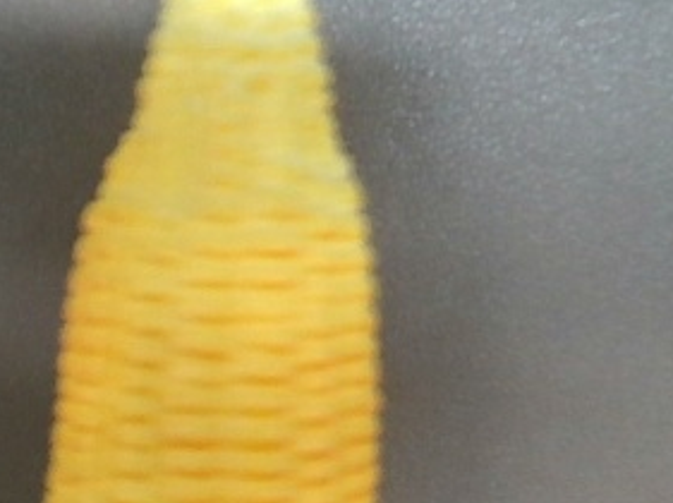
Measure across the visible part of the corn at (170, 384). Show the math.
True span ≈ 4.3 cm
Edges: (58, 382), (378, 390)
Apparent span = √((378 - 58)² + (390 - 382)²) = 320 px
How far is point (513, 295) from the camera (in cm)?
14.0
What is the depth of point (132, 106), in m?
0.135
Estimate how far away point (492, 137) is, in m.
0.134
